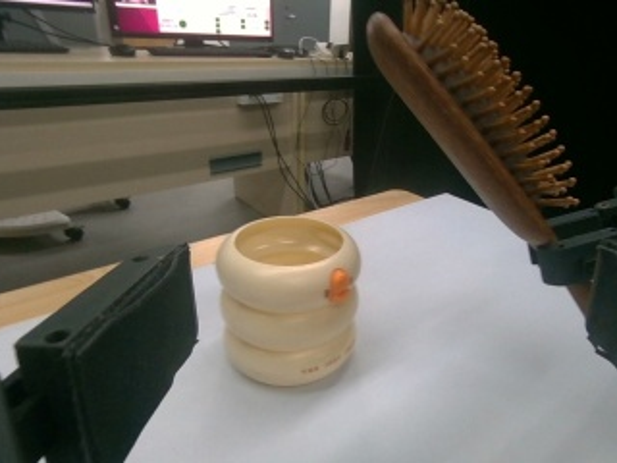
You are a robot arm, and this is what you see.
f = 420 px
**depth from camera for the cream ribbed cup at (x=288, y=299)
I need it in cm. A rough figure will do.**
27 centimeters

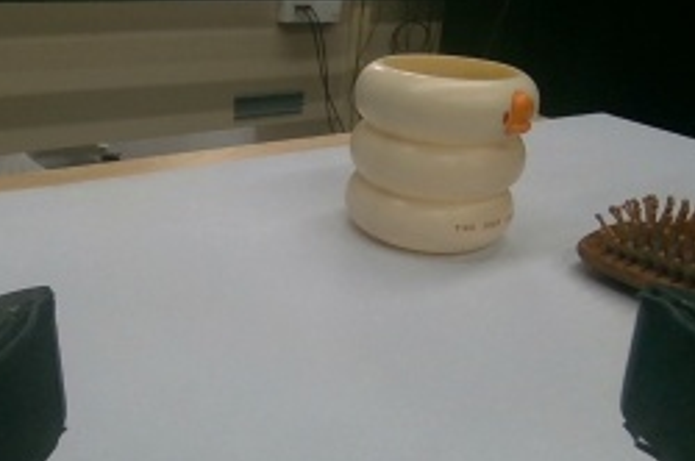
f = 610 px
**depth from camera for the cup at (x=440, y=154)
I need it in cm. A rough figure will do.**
32 centimeters

